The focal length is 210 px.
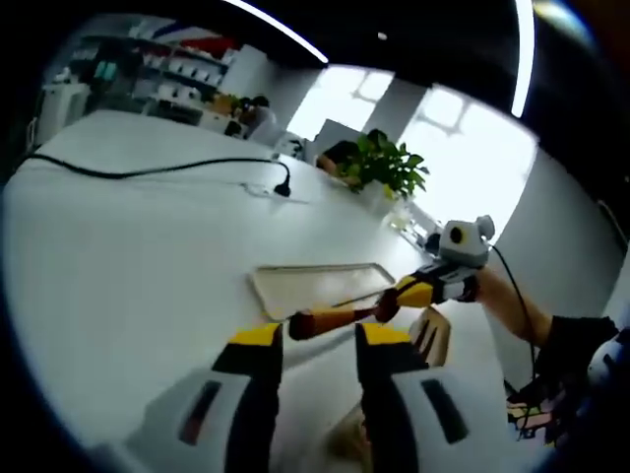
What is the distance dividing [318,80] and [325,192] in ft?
13.043

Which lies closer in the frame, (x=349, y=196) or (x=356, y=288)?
(x=356, y=288)

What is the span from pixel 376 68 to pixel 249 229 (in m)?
3.750

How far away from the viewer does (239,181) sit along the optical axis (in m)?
0.362

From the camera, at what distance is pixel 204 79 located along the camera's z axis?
2805 millimetres

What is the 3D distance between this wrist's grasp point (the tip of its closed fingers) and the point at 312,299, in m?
0.069

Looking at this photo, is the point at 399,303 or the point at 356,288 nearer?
the point at 399,303

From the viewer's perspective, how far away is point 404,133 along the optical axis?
239.4cm

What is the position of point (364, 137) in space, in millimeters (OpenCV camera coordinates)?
(237, -519, 1006)

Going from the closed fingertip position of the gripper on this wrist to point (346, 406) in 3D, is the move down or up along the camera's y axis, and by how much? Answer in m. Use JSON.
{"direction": "down", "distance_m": 0.066}

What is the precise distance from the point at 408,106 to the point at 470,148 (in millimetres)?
1054

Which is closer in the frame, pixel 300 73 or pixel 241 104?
pixel 241 104

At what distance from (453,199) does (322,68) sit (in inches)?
141.74

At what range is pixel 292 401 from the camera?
0.092 meters

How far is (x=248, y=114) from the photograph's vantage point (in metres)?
2.203

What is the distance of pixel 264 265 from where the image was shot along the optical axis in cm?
19.0

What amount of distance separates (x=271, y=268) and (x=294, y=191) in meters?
0.339

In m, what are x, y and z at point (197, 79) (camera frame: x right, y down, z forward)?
(-2.497, -3.130, 2.704)

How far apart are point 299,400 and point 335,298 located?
12.5 centimetres

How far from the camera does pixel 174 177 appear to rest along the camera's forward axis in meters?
0.240

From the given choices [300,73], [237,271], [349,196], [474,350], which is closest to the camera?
[237,271]

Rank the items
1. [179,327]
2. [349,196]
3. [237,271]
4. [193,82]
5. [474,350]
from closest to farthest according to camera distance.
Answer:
[179,327], [237,271], [474,350], [349,196], [193,82]

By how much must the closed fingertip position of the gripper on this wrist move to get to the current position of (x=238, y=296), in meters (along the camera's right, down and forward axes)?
(-0.061, -0.002, 0.022)

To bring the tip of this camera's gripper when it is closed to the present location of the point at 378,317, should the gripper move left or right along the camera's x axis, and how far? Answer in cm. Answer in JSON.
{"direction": "right", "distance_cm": 6.5}

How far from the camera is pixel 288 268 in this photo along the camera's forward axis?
8.33 inches

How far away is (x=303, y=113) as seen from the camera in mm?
3537

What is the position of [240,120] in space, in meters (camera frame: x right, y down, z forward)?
(-1.049, -1.485, 2.264)
